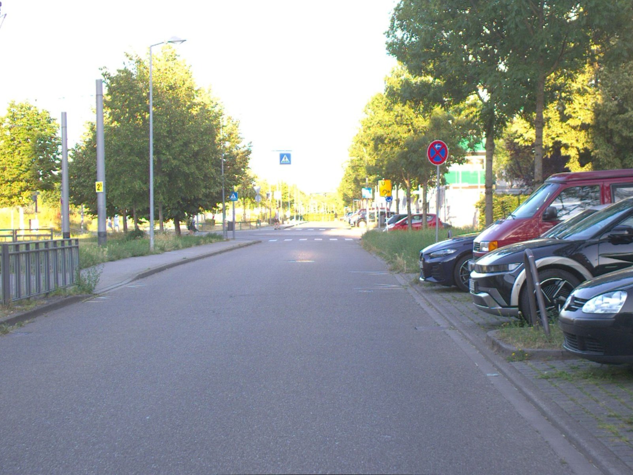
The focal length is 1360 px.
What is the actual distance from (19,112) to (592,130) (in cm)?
3502

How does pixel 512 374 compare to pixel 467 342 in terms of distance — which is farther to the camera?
pixel 467 342

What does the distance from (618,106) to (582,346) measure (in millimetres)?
46821

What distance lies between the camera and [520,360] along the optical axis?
13082mm

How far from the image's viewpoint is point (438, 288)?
81.1 feet

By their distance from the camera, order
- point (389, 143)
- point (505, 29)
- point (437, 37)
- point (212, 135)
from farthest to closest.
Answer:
point (389, 143)
point (212, 135)
point (437, 37)
point (505, 29)

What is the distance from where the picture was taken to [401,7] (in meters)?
34.0

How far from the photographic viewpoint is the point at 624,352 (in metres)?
11.0

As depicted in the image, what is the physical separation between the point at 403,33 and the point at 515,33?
349 inches

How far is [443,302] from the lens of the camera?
2168 centimetres

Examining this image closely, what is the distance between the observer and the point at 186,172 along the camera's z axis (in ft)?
202

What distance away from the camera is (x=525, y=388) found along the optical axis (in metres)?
11.6

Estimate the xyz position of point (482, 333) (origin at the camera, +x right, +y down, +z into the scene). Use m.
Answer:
(1.98, 1.13, 16.15)

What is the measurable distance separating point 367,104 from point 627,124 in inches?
668

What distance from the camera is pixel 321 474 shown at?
7.80m

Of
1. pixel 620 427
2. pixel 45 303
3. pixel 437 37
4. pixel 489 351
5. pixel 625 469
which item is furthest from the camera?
pixel 437 37

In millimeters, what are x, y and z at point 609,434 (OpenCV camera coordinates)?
(1939, 1294, 8991)

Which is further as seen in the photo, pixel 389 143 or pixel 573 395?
pixel 389 143

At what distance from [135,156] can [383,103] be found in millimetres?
11393

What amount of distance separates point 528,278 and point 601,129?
149 ft

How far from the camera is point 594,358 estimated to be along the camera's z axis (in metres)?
11.2

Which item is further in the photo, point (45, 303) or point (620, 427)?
point (45, 303)

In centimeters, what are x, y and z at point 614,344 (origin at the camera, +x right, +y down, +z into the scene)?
(245, 87, 1113)
